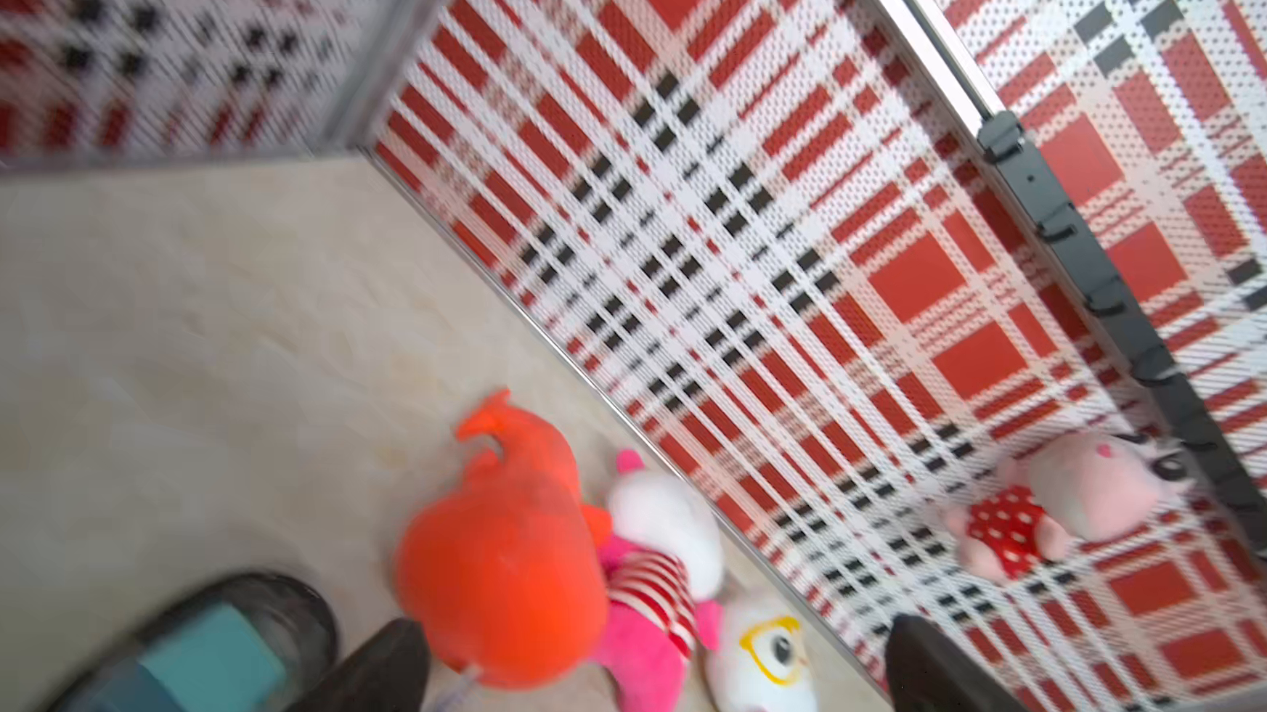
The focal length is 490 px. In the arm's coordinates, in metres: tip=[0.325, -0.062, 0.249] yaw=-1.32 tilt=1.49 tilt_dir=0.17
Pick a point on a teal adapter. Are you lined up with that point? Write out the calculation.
Teal adapter: at (205, 668)
Going straight down, the gripper lands: below the image
Gap right in the image: about -0.053 m
Gap up in the image: about 0.051 m
Image right, in the arm's axes = (cos(yaw), sin(yaw)) = (cos(-1.32), sin(-1.32)) = (0.248, -0.969)
Image up, in the arm's axes = (-sin(yaw), cos(yaw)) = (0.969, 0.248)
Move = gap right * image right + gap up * image up = -0.053 * (0.248, -0.969) + 0.051 * (0.969, 0.248) = (0.036, 0.064) m
New position = tip + move = (0.325, -0.062) + (0.036, 0.064) = (0.361, 0.002) m
Distance to move = sqrt(0.036^2 + 0.064^2) = 0.073 m
Lined up (within 0.02 m)? 0.073 >= 0.02, so no
